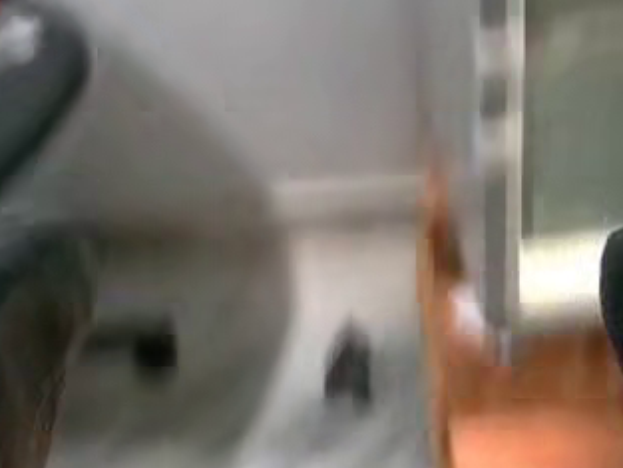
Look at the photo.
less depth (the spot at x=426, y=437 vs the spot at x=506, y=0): The spot at x=506, y=0.
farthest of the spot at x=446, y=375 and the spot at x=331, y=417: The spot at x=331, y=417.
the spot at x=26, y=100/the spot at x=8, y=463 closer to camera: The spot at x=8, y=463.
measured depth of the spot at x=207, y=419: 99.1 centimeters.
